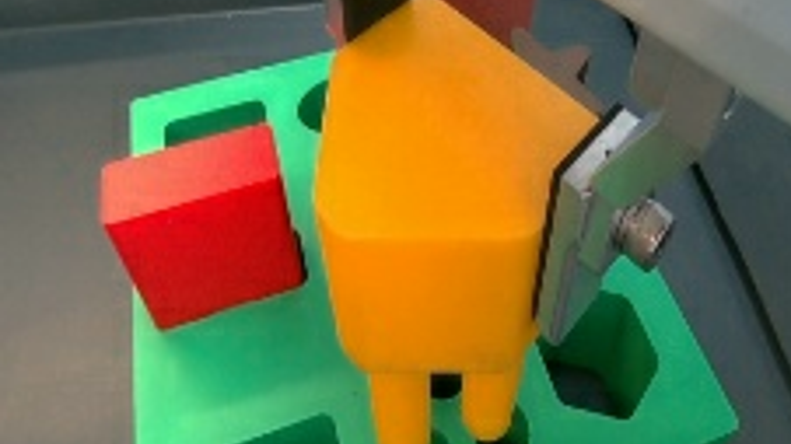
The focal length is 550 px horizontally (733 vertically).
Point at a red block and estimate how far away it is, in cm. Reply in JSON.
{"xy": [201, 228], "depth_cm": 20.4}
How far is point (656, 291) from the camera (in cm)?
24.7
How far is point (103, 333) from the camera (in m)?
0.286
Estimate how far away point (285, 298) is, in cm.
23.9
